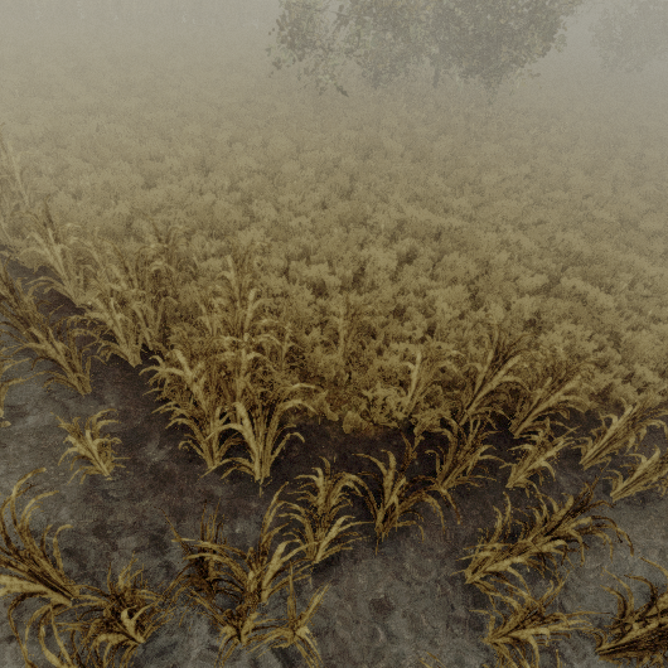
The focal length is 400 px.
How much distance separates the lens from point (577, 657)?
13.5 ft

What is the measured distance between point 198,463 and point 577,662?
475 centimetres

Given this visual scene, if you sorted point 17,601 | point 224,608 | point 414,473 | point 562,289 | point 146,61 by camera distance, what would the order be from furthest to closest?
point 146,61 > point 562,289 > point 414,473 > point 224,608 > point 17,601

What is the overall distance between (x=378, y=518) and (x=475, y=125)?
16373 mm

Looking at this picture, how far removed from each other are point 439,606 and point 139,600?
305 cm

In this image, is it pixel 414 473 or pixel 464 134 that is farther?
pixel 464 134

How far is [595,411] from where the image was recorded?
661 cm

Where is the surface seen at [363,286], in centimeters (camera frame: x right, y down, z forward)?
(59, -93, 812)

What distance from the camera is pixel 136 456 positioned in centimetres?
514

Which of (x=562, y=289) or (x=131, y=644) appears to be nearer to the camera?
(x=131, y=644)

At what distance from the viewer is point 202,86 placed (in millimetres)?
16823

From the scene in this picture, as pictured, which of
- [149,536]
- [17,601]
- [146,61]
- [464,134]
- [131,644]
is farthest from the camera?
[146,61]

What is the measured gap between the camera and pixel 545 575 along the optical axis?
4.66m

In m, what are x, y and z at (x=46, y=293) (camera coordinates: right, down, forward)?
(-5.13, -0.72, 7.17)

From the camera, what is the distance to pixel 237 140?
526 inches

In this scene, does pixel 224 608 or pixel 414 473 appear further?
pixel 414 473

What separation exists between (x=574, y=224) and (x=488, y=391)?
8.37 m

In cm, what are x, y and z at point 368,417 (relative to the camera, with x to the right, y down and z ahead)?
(52, 126, 597)

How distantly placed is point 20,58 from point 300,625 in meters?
22.4

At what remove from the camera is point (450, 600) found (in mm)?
4351

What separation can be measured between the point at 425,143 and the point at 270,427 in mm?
13777

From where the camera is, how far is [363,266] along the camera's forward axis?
866 centimetres

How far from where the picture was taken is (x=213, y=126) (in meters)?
13.5
